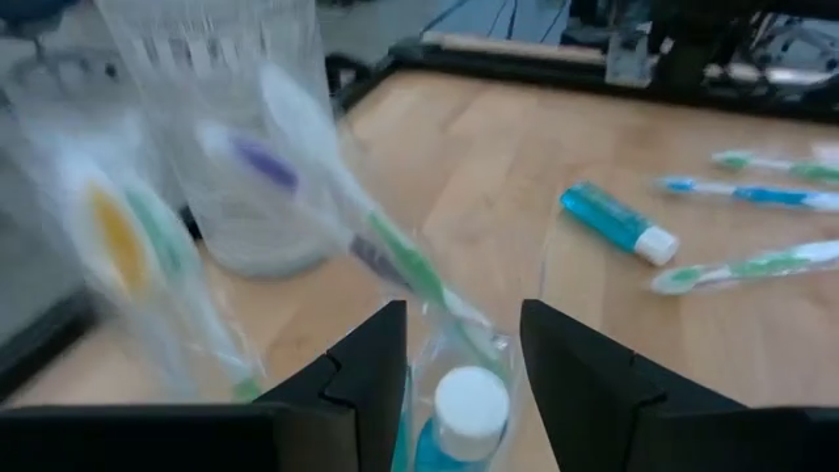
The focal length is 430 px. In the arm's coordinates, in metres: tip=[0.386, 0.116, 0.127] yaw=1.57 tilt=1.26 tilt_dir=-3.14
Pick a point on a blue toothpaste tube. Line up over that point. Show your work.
Blue toothpaste tube: at (468, 401)
Spot straight below the gripper: (457, 386)
Offset right in the image ≈ 0.003 m
Offset up in the image ≈ -0.005 m
Image right, in the arm's axes = (cos(yaw), sin(yaw)) = (cos(1.57), sin(1.57)) = (0.001, 1.000)
Image up, in the arm's axes = (-sin(yaw), cos(yaw)) = (-1.000, 0.001)
Move = offset right · image right + offset up · image up = 0.003 · (0.001, 1.000) + (-0.005) · (-1.000, 0.001) = (0.005, 0.003) m
Goal = tip + move = (0.386, 0.116) + (0.005, 0.003) = (0.391, 0.119) m
Length of the move = √(0.005² + 0.003²) = 0.006 m
Already lined up (within 0.02 m)? 0.006 < 0.02, so yes
